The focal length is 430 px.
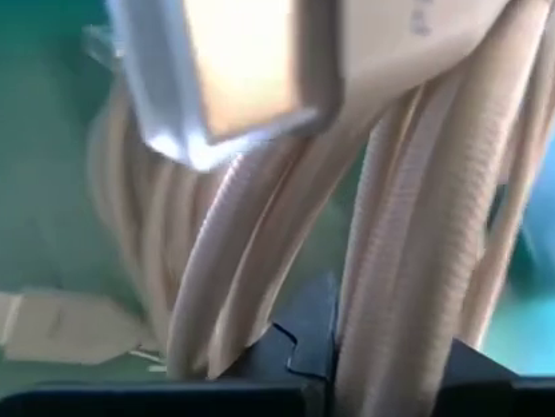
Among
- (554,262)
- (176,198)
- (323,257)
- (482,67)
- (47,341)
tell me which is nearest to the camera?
(482,67)

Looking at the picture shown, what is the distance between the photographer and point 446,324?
0.193ft

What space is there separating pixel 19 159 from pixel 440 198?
12.6 cm

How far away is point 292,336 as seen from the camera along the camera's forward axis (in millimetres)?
69

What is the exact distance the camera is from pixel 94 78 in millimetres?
148

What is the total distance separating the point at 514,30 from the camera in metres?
0.062

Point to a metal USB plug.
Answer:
(230,51)

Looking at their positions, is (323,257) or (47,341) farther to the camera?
(323,257)

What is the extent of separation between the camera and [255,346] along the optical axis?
6.6 centimetres

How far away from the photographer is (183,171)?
14.7 centimetres

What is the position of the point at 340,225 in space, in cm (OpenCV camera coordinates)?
(2.6, 0.7, 17.5)

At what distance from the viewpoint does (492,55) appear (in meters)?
0.060

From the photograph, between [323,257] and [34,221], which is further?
[323,257]

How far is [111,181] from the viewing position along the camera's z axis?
14.2cm

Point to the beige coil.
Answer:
[382, 306]

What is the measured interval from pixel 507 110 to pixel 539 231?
18.1 centimetres

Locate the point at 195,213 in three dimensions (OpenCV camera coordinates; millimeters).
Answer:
(-27, 2, 148)

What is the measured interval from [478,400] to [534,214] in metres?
0.200
